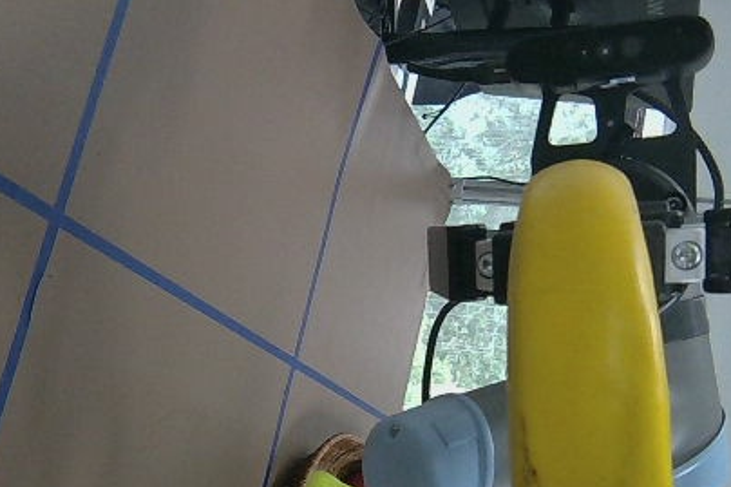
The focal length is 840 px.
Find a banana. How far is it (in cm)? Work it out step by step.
Position in the image: (585, 353)
Edges: (512, 481), (669, 474)
Size in pixels = sqrt((669 - 512)^2 + (481 - 474)^2) = 157 px
Physical size: about 3.9 cm
Distance from the camera = focal length * physical size / size in pixels = 840 * 3.9 / 157 = 20.9 cm
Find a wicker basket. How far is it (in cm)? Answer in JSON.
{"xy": [341, 457], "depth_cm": 102.1}
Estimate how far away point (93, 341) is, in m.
0.62
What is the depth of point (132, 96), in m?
0.62
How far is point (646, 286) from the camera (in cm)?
22.4
